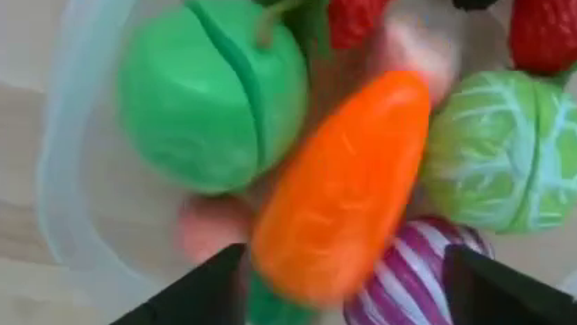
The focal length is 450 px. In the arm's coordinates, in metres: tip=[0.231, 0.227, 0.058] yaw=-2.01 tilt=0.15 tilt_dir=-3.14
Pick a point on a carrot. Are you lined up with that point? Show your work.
Carrot: pixel (339, 195)
Spot straight below the gripper: (354, 237)
Error right in the picture ≈ -0.004 m
Error up in the picture ≈ 0.011 m
Picture right, in the arm's axes = (cos(yaw), sin(yaw)) = (cos(-2.01), sin(-2.01)) = (-0.425, -0.905)
Picture up, in the arm's axes = (-sin(yaw), cos(yaw)) = (0.905, -0.425)
Move = error right × picture right + error up × picture up = -0.004 × (-0.425, -0.905) + 0.011 × (0.905, -0.425) = (0.012, -0.001) m
Target = tip + move = (0.231, 0.227) + (0.012, -0.001) = (0.243, 0.226) m
Distance to move = √(0.012² + (-0.001)²) = 0.012 m
Lined up (within 0.02 m)? 0.012 < 0.02, so yes
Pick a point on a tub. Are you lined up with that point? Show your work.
Tub: pixel (82, 104)
Spot straight below the gripper: (354, 237)
Error right in the picture ≈ -0.085 m
Error up in the picture ≈ 0.022 m
Picture right, in the arm's axes = (cos(yaw), sin(yaw)) = (cos(-2.01), sin(-2.01)) = (-0.425, -0.905)
Picture up, in the arm's axes = (-sin(yaw), cos(yaw)) = (0.905, -0.425)
Move = error right × picture right + error up × picture up = -0.085 × (-0.425, -0.905) + 0.022 × (0.905, -0.425) = (0.056, 0.068) m
Target = tip + move = (0.231, 0.227) + (0.056, 0.068) = (0.287, 0.295) m
Distance to move = √(0.056² + 0.068²) = 0.088 m
Lined up (within 0.02 m)? 0.088 ≥ 0.02, so no
